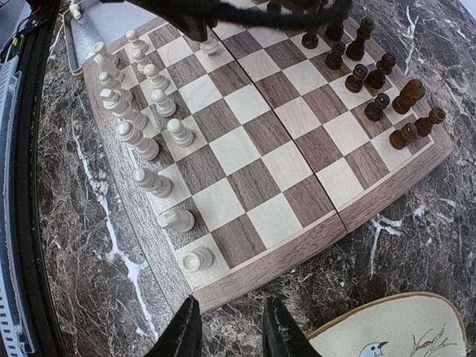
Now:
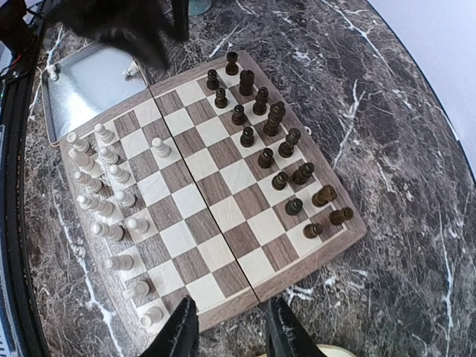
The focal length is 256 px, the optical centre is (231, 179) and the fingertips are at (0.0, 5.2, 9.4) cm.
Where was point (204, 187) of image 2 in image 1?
[265, 87]
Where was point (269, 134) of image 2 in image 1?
[333, 39]
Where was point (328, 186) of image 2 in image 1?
[414, 79]
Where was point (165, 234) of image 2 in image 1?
[217, 145]
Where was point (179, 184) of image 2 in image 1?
[233, 86]
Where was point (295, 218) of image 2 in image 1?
[378, 124]
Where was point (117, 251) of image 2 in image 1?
[151, 172]
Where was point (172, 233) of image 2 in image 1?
[227, 143]
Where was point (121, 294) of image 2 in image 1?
[154, 232]
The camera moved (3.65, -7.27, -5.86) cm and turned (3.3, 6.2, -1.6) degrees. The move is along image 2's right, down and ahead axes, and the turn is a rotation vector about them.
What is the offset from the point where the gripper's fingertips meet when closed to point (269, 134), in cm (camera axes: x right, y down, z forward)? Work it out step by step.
Same point in image 1: (333, 39)
Lens distortion: too large to triangulate
Estimated depth: about 28.5 cm
Right of the camera: about 4.4 cm
Down from the camera: about -5.0 cm
From the fingertips = (right, down, depth) - fingertips = (4.4, -5.0, 28.5) - (0.0, 5.2, 9.4) = (4.4, -10.2, 19.1) cm
Between the fingers? no
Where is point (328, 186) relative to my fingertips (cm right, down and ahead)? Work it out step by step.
Same point in image 1: (414, 79)
Lens distortion: too large to triangulate
Estimated depth: about 23.5 cm
Right of the camera: about 9.4 cm
Down from the camera: about 0.7 cm
From the fingertips = (right, down, depth) - fingertips = (9.4, 0.7, 23.5) - (0.0, 5.2, 9.4) = (9.4, -4.5, 14.1) cm
Between the fingers? no
